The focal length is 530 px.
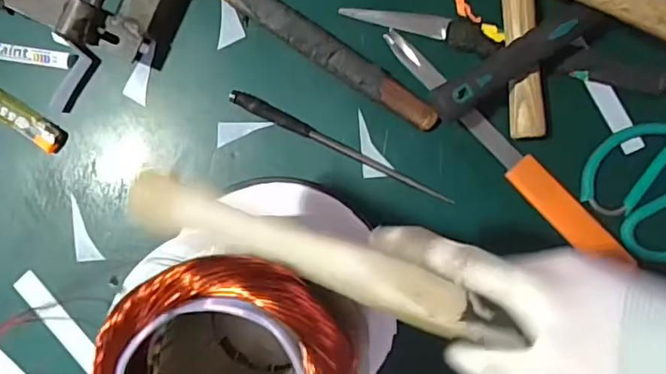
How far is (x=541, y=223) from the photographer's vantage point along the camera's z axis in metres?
0.436

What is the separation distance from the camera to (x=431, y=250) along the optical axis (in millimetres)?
270

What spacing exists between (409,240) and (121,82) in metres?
0.322

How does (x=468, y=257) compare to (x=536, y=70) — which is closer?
(x=468, y=257)

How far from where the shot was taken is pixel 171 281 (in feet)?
0.891

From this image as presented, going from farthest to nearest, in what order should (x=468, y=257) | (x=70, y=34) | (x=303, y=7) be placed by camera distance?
(x=303, y=7)
(x=70, y=34)
(x=468, y=257)

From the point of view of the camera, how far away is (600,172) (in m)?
0.448

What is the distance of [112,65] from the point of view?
18.21 inches

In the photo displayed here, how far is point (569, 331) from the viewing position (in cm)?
25.3

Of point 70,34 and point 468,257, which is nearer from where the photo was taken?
point 468,257

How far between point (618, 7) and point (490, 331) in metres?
0.265

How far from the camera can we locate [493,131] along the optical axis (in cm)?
44.3

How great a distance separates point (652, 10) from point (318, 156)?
266 millimetres

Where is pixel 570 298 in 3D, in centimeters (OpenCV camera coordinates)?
(11.0, 5.2, 25.3)

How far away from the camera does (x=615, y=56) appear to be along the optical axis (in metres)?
0.441

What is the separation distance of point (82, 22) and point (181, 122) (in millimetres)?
114

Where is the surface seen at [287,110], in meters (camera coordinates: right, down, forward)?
(-0.041, -0.067, 0.462)

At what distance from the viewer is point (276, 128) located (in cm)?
45.2

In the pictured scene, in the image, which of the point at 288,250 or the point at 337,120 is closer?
the point at 288,250

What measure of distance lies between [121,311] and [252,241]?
0.248 feet

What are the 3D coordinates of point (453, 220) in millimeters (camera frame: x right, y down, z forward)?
(101, 28, 453)

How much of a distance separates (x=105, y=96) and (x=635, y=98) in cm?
45.4

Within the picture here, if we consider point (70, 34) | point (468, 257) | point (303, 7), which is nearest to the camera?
point (468, 257)
